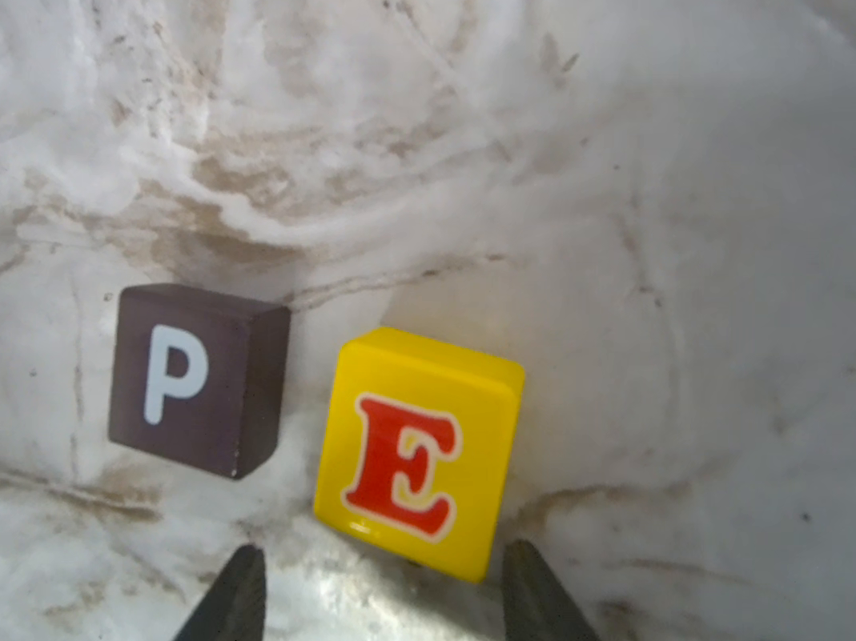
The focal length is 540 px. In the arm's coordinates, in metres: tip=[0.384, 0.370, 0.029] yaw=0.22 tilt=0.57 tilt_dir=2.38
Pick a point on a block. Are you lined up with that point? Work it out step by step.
Block: pixel (425, 398)
Where the gripper would land: (405, 549)
Gap right in the image ≈ 0.009 m
Gap up in the image ≈ 0.032 m
Image right, in the arm's axes = (cos(yaw), sin(yaw)) = (cos(0.22), sin(0.22)) = (0.976, 0.218)
Image up, in the arm's axes = (-sin(yaw), cos(yaw)) = (-0.218, 0.976)
Move = gap right × image right + gap up × image up = 0.009 × (0.976, 0.218) + 0.032 × (-0.218, 0.976) = (0.002, 0.033) m
New position = tip + move = (0.384, 0.370) + (0.002, 0.033) = (0.386, 0.403) m
Distance to move = √(0.002² + 0.033²) = 0.033 m
Lined up (within 0.02 m)? 0.033 ≥ 0.02, so no
